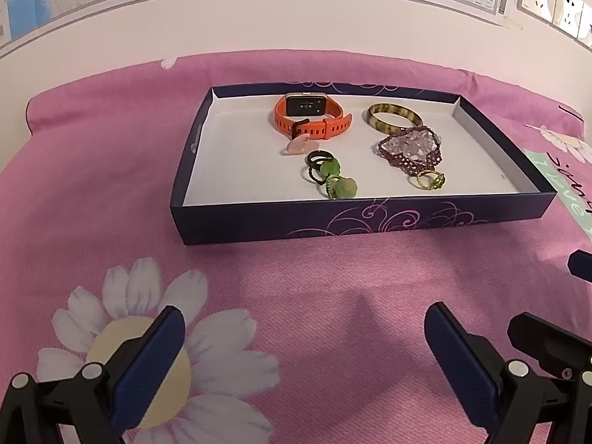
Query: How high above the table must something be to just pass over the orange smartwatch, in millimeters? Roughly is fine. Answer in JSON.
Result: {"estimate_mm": 23}
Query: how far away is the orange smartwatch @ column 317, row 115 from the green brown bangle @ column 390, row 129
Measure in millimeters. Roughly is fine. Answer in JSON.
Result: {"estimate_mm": 76}
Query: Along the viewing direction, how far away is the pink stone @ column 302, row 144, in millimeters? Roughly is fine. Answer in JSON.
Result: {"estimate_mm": 242}
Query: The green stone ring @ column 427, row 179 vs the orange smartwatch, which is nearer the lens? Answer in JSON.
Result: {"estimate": "green stone ring"}
